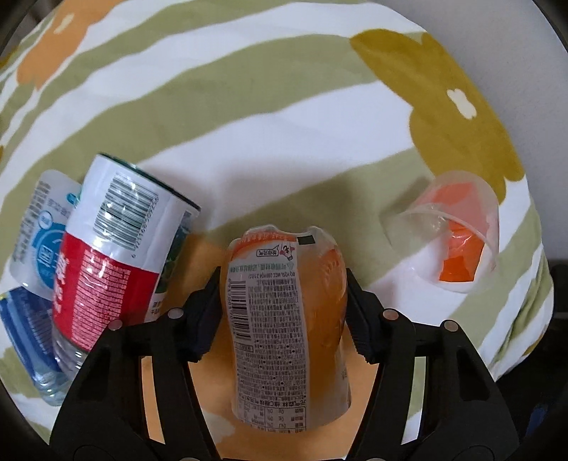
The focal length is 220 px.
- distance camera to the flowered blanket at (249, 117): 13.0 cm.
- depth of the spot at pixel (278, 373): 6.6 cm.
- the orange drink cup at (288, 319) camera distance: 7.3 cm.
